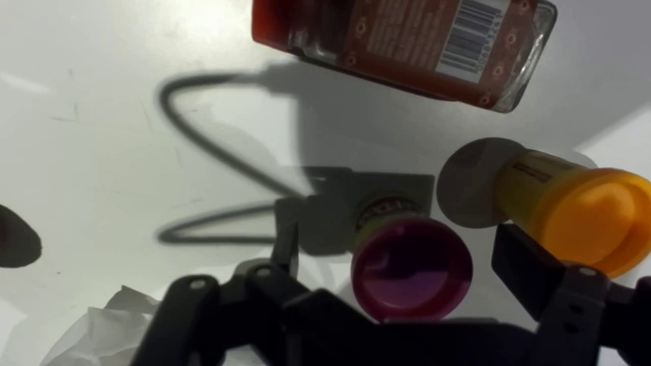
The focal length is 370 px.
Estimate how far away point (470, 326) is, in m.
0.095
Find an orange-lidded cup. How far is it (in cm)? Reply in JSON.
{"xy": [593, 216], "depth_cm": 15.6}
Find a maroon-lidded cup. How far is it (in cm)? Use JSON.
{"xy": [413, 269], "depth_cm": 16.7}
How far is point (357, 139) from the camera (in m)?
0.191
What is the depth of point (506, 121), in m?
0.191
